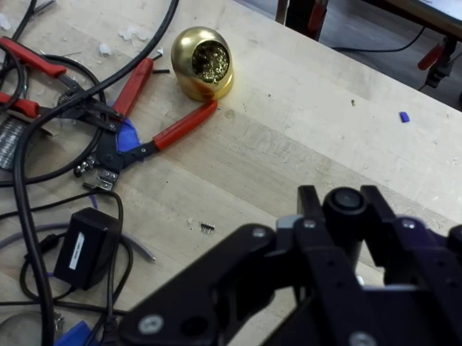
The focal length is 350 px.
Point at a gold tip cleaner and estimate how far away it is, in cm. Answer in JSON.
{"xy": [203, 62], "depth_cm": 38.3}
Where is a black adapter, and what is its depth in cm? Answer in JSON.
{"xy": [88, 247], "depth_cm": 33.4}
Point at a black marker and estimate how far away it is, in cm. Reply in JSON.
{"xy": [347, 204], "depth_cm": 14.5}
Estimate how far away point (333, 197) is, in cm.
14.8
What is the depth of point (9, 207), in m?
0.379
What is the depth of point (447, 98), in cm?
149.0
